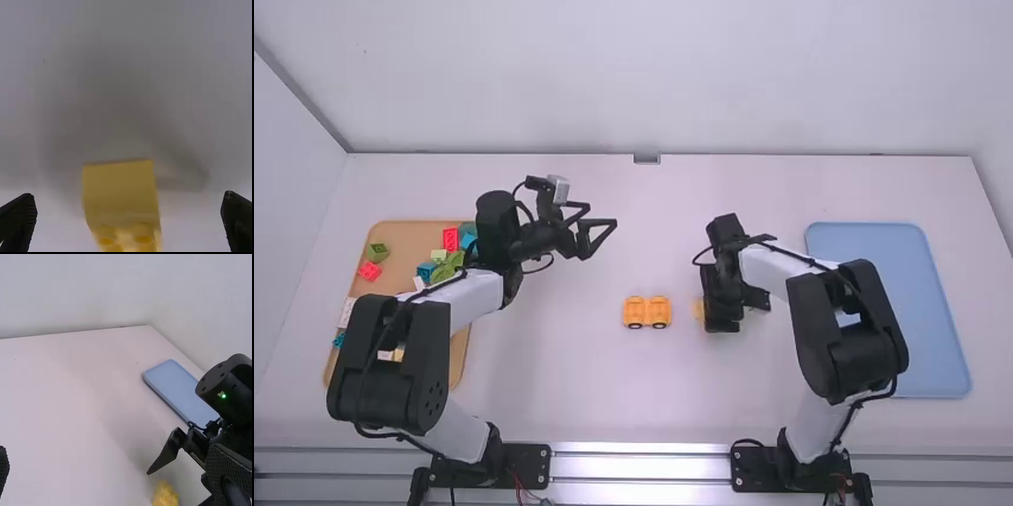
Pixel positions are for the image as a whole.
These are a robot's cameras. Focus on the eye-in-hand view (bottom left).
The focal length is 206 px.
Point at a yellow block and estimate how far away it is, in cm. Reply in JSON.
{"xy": [165, 494], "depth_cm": 31.7}
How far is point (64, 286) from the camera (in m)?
0.45
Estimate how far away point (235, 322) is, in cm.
74.9
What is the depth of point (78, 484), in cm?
28.0
